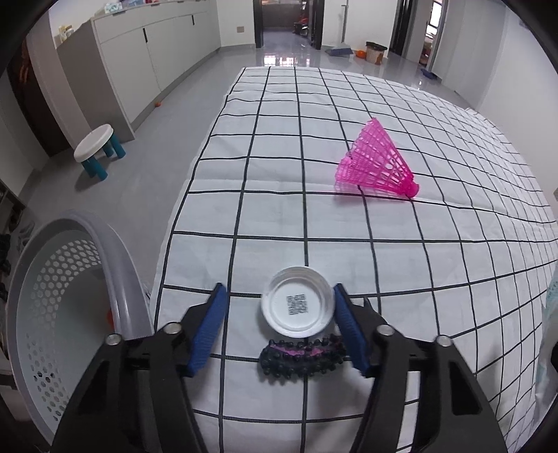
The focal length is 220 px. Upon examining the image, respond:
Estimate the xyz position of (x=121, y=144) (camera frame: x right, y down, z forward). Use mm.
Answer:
(-946, -533, 943)

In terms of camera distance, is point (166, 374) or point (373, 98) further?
point (373, 98)

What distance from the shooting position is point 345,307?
0.313 feet

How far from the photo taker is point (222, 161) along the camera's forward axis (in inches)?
6.96

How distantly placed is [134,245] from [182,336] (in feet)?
2.405

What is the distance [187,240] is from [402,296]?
151mm

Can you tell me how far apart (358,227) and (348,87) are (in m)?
0.270

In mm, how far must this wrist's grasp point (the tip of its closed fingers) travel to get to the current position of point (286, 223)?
45

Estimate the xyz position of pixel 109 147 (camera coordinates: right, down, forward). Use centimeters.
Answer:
(-97.7, -49.5, 86.5)

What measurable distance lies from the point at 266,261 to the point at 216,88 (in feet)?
5.181

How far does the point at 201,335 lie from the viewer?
0.077 meters

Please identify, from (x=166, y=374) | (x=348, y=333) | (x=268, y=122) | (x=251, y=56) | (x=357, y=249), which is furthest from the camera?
(x=251, y=56)

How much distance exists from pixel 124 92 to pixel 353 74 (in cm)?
118.6

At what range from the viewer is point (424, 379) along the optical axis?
5.3 cm

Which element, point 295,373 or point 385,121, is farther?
point 385,121

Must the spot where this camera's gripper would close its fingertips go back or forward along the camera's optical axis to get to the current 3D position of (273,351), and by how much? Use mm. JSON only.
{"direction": "back", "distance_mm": 31}

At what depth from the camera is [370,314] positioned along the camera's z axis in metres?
0.086

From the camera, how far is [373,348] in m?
0.067

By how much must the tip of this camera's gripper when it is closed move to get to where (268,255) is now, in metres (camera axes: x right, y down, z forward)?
(-0.007, -0.021, 0.004)

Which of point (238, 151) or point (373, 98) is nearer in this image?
point (238, 151)

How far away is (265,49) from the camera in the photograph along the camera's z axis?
1.889 meters

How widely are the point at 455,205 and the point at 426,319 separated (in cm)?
12.3

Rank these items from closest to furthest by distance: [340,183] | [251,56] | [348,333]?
1. [348,333]
2. [340,183]
3. [251,56]

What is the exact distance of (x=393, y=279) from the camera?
126mm

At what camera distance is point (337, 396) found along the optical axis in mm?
92

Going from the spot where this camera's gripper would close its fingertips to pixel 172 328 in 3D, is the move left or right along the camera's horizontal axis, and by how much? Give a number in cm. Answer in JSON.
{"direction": "left", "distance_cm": 4.4}

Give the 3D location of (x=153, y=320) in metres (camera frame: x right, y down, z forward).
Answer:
(-0.080, 0.055, 0.111)
